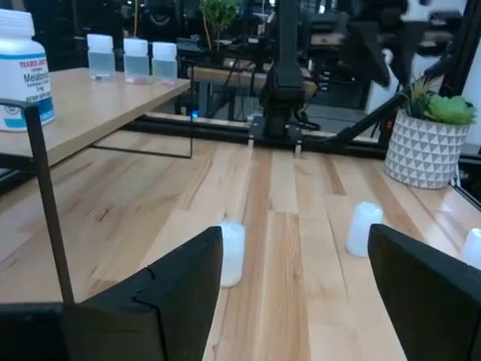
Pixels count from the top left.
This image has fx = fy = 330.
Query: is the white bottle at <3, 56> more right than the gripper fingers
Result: No.
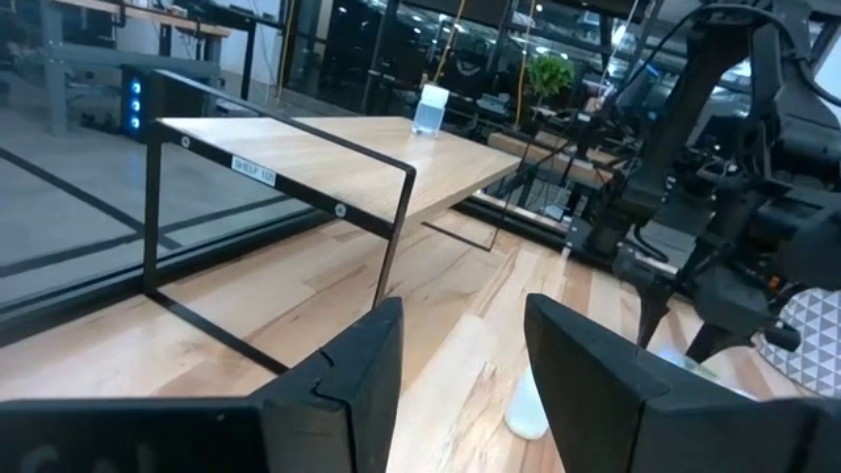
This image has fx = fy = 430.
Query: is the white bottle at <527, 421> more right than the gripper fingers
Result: Yes.
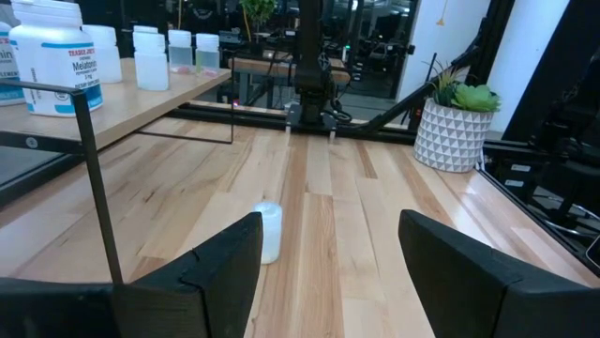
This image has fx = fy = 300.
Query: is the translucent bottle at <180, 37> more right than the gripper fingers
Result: No.
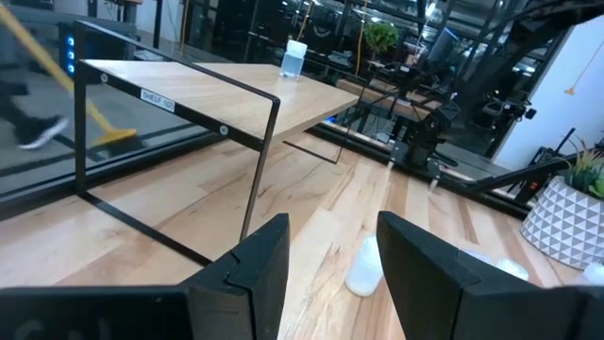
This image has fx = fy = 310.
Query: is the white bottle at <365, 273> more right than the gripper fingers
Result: Yes.
